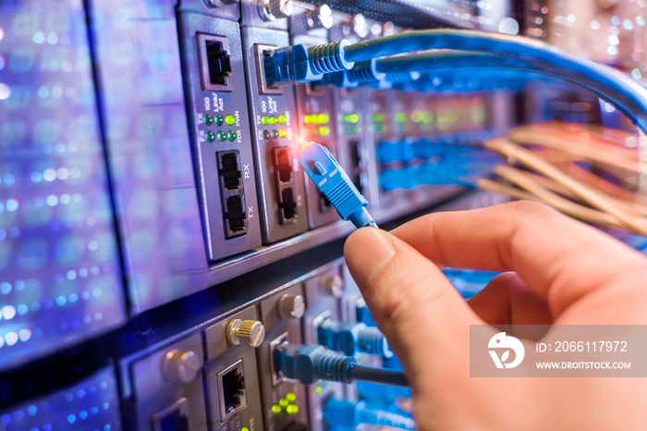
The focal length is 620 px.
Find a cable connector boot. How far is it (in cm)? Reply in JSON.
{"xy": [306, 62], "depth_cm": 18.6}
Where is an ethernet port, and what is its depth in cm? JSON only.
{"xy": [231, 390], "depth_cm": 18.5}
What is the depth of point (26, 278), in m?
0.14
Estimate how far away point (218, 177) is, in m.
0.18
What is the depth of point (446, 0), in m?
0.27
